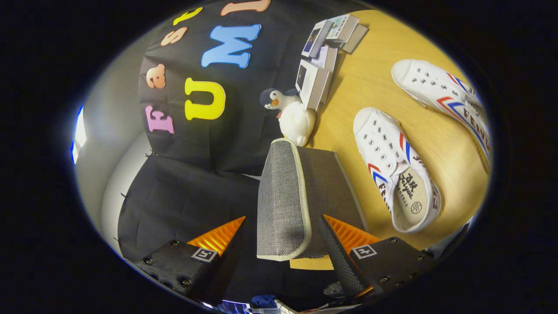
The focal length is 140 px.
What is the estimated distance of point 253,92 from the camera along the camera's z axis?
0.727 meters

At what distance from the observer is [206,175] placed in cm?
105.2

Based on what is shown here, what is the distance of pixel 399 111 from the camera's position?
16.9 cm

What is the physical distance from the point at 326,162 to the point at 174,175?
1.188 meters

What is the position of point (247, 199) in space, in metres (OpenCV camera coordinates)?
(-0.268, 0.322, 1.021)

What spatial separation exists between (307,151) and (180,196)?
1018 millimetres

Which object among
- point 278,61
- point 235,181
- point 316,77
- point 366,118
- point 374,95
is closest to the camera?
point 366,118

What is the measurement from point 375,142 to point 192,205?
1088mm

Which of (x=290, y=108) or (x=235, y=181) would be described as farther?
(x=235, y=181)

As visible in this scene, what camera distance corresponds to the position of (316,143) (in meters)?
0.496

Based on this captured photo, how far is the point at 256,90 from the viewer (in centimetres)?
72.1

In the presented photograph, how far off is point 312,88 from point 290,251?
0.442m

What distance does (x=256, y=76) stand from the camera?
0.650 m

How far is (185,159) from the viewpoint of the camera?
3.562 ft

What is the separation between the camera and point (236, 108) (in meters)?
0.799

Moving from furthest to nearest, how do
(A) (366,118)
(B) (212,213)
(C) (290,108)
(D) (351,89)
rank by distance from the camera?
(B) (212,213) > (C) (290,108) > (D) (351,89) > (A) (366,118)

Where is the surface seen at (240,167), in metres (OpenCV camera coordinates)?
(-0.368, 0.046, 1.186)

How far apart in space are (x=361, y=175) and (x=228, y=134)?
910 mm

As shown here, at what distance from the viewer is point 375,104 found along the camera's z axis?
0.737 feet

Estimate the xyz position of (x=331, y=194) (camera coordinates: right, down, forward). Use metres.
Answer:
(0.086, 0.065, 0.241)

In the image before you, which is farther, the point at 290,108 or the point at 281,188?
the point at 290,108

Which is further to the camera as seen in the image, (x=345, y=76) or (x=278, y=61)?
(x=278, y=61)

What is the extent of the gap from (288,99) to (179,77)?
75.6 cm
